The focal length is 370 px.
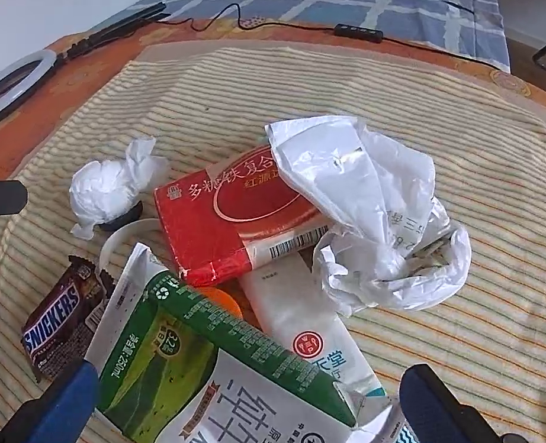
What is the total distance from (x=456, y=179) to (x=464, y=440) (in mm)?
224

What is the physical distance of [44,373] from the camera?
178 mm

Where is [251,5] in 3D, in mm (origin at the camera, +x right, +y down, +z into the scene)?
(-36, -458, 672)

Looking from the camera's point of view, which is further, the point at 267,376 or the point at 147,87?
the point at 147,87

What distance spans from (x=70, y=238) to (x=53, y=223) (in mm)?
30

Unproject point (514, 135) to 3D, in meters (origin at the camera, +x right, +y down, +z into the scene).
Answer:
(0.224, -0.084, 0.278)

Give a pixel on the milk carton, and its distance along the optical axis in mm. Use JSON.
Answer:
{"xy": [244, 413], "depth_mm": 128}

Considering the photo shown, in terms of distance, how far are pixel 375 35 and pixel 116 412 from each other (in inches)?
19.86

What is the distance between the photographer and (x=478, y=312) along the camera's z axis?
0.188m

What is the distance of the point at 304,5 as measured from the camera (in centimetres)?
64.5

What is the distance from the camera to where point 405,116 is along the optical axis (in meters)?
0.300

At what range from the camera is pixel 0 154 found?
0.396 m

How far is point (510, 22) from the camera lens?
3.867 ft

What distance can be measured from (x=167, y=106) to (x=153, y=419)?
0.294 meters

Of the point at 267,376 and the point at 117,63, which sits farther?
the point at 117,63

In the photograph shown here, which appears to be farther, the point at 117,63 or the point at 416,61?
the point at 117,63

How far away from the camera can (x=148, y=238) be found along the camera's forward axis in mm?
245

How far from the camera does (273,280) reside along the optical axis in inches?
7.78
